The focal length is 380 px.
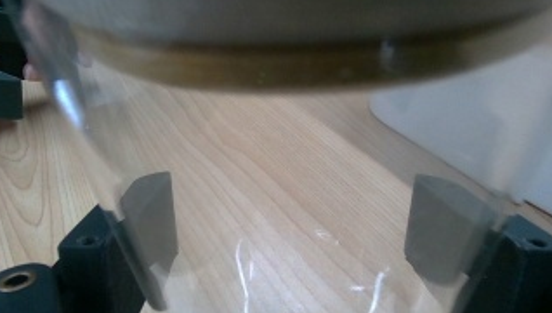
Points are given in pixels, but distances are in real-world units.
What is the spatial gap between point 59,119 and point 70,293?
0.902ft

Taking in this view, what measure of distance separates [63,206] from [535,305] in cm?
23.1

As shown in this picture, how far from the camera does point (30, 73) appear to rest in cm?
26.4

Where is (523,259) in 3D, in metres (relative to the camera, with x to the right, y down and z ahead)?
(0.045, 0.019, 0.069)

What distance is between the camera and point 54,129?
286 mm

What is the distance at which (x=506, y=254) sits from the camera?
2.87 inches

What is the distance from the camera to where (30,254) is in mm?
191

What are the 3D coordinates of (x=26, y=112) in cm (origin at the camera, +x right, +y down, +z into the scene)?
(-21.1, -3.8, 31.0)

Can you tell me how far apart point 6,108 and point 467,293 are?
0.693 ft

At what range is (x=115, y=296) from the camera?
6.8 centimetres

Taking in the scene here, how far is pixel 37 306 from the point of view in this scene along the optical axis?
2.12 inches

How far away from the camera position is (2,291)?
57mm

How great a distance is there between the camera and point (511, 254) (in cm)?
7.2

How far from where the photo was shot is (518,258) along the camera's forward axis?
0.230 ft

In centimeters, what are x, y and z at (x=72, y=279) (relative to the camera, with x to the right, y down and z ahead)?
(-3.7, 2.2, 6.5)

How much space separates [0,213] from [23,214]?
1.6cm
